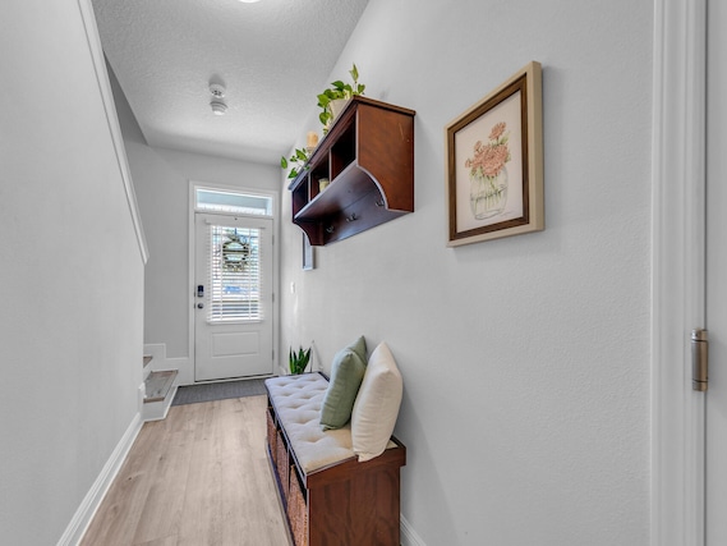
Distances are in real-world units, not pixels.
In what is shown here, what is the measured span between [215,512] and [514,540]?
58.8 inches

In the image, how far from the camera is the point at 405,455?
1425 mm

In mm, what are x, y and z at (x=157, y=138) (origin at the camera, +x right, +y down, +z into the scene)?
(-2217, -1441, 3524)

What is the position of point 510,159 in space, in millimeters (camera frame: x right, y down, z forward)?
(408, -317, 942)

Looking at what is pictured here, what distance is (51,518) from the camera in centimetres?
125

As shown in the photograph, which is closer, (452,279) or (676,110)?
(676,110)

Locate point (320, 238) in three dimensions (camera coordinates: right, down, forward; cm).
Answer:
(-33, -26, 252)

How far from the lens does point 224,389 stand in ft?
12.1

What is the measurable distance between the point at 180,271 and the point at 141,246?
129 cm

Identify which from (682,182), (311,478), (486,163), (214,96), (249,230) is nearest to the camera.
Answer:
(682,182)

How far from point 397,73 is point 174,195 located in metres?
3.28

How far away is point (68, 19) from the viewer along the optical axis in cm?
144

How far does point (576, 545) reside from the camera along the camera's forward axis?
31.0 inches

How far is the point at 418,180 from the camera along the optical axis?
1390 millimetres

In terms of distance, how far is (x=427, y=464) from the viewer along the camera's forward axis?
130 centimetres

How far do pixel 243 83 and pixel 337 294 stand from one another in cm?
182

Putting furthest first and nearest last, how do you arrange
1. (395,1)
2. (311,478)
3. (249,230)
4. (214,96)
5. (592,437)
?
(249,230), (214,96), (395,1), (311,478), (592,437)

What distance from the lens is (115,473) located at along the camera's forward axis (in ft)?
6.50

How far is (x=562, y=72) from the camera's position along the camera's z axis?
2.69ft

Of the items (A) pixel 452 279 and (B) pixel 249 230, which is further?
(B) pixel 249 230

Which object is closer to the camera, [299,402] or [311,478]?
[311,478]

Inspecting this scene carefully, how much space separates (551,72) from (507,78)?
133 millimetres

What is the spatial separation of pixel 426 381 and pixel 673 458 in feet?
2.56
